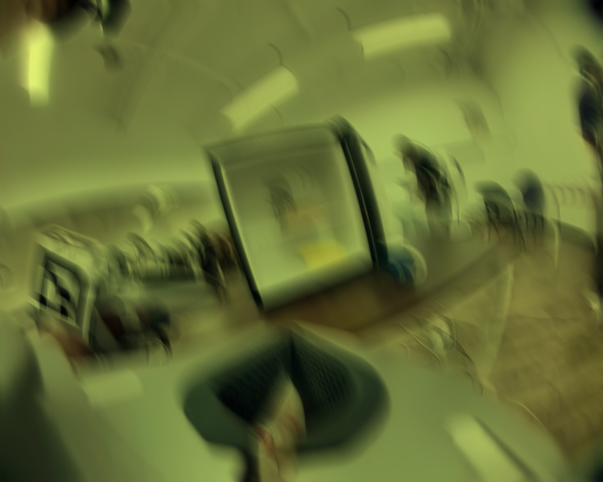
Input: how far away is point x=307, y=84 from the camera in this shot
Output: Looks like 2.398 m.
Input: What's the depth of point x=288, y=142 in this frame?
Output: Roughly 0.468 m.
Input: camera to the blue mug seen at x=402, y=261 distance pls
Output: About 0.424 m from the camera.
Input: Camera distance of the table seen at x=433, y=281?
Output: The camera is 0.382 m from the table seen at x=433, y=281.
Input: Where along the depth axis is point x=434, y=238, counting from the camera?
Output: Roughly 0.661 m from the viewpoint.
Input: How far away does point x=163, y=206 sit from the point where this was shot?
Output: Roughly 4.159 m from the viewpoint.
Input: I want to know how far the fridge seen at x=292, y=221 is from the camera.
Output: About 0.555 m from the camera.
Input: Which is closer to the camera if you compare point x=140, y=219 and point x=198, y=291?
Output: That's point x=198, y=291.
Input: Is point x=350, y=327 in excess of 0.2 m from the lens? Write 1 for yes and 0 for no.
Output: 1
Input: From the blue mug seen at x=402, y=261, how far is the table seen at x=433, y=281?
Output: approx 0.100 m
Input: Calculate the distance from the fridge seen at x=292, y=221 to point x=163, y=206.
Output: I'd say 5.577 m.
